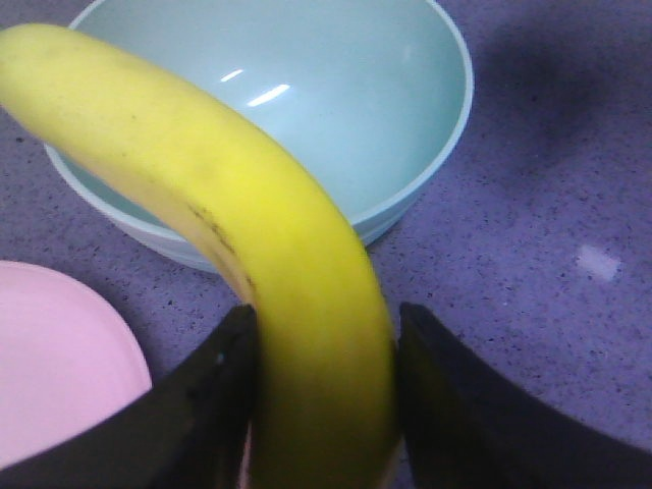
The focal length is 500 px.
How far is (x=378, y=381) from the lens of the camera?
0.104 m

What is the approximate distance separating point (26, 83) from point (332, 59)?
22.5cm

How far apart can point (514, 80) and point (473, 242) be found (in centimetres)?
14.5

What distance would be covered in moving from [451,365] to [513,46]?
36.3 cm

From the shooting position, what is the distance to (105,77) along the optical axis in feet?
0.405

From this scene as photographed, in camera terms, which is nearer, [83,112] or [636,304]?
[83,112]

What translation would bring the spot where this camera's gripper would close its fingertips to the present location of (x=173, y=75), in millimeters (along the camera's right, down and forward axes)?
(-39, -71, 14)

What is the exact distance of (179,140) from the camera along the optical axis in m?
0.114

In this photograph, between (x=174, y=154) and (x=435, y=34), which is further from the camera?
(x=435, y=34)

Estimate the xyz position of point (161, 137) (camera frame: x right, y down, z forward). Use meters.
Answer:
(-0.038, -0.020, 0.114)

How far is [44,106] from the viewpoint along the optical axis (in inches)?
4.92

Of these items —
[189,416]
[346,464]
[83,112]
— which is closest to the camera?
[189,416]

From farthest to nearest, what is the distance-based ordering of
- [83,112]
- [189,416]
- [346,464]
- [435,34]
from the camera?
[435,34]
[83,112]
[346,464]
[189,416]

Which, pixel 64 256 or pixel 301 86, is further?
pixel 301 86

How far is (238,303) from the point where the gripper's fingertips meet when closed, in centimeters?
16.3

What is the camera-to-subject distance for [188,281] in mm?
279

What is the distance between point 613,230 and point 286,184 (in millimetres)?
262

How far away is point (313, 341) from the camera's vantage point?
0.331ft

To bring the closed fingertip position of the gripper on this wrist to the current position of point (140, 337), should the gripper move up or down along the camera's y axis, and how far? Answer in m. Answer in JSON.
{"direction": "down", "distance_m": 0.026}

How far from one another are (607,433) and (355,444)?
19.9 centimetres

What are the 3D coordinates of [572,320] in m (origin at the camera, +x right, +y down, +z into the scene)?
(0.131, 0.051, 0.271)

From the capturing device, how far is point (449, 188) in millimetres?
315

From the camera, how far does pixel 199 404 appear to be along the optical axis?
0.072 metres

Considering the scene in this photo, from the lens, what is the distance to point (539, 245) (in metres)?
0.295

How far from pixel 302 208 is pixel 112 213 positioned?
0.364ft

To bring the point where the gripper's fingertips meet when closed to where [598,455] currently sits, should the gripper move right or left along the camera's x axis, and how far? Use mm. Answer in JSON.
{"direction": "right", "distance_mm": 31}

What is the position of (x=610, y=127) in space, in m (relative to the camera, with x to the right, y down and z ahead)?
(0.193, -0.065, 0.344)
